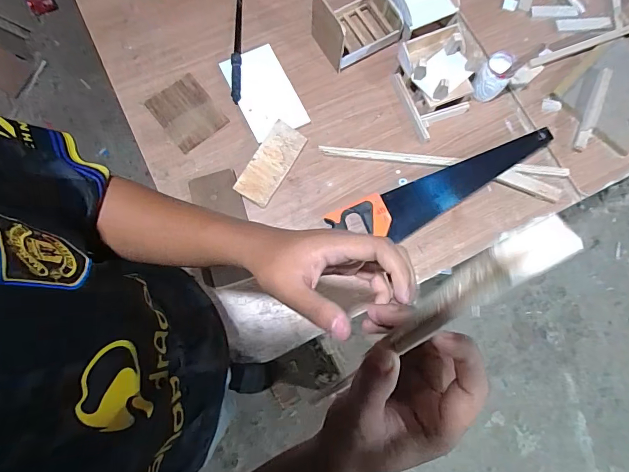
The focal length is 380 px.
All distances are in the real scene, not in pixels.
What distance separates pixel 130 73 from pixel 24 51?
3.526 ft

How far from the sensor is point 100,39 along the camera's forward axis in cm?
82.7

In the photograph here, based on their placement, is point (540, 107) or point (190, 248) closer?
point (190, 248)

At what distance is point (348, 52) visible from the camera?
0.83 m

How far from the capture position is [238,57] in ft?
2.66

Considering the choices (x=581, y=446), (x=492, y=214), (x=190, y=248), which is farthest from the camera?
(x=581, y=446)

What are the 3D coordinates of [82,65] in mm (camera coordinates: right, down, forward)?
(-946, -695, 1549)

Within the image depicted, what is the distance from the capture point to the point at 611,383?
1.43 metres

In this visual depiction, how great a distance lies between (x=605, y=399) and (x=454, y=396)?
1.64 metres

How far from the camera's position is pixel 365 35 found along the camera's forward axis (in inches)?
34.22

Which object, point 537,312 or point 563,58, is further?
point 537,312

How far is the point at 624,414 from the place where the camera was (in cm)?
140.7

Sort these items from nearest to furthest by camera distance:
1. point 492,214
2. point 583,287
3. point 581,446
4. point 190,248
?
point 190,248 → point 492,214 → point 581,446 → point 583,287

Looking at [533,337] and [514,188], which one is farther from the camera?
[533,337]

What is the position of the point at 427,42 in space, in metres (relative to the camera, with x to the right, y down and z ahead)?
(0.237, -0.406, 0.798)

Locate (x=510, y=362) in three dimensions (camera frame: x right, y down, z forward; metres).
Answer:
(0.732, 0.473, 1.422)

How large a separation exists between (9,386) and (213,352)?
12.53 inches

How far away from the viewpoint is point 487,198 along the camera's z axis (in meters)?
0.80

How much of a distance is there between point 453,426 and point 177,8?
0.97 metres

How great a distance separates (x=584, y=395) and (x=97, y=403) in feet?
5.55

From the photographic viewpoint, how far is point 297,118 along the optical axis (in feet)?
2.65

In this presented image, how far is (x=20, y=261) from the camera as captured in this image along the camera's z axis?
0.790ft

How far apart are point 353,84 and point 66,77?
4.407ft
